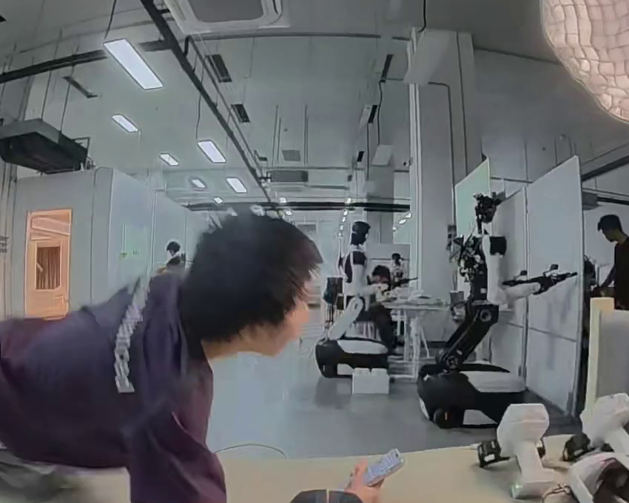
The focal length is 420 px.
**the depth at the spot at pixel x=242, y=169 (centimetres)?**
796.6 centimetres

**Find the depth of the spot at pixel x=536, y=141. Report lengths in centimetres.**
700.8 centimetres

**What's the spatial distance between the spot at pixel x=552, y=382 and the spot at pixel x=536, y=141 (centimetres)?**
586.7 centimetres

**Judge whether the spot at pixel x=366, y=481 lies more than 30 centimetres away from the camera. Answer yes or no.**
yes

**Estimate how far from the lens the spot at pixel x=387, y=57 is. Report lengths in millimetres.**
6269 millimetres

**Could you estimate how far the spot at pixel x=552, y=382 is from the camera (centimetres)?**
259.4 centimetres

